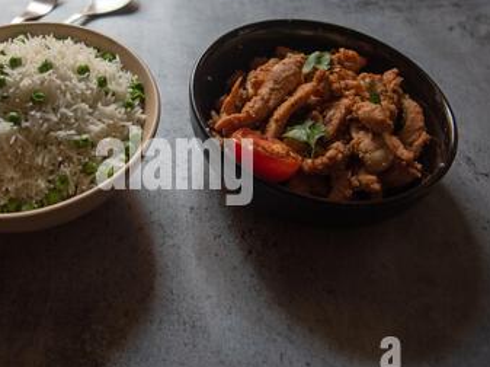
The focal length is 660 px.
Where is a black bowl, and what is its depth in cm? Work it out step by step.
Pixel: (308, 42)
Edge pixels: (207, 51), (448, 168)
Apparent size = √((448 − 207)² + (168 − 51)²) = 268 px
Actual size ≈ 17.4 cm
Depth = focal length × actual size ÷ apparent size = 660 × 17.4 ÷ 268 = 42.9 cm
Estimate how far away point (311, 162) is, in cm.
38.1
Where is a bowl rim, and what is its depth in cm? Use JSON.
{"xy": [42, 208], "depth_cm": 34.5}
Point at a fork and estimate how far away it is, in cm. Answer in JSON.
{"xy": [42, 0], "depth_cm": 56.3}
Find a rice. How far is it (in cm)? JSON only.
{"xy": [19, 123], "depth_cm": 37.3}
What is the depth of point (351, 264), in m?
0.391
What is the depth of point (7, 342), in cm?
35.5
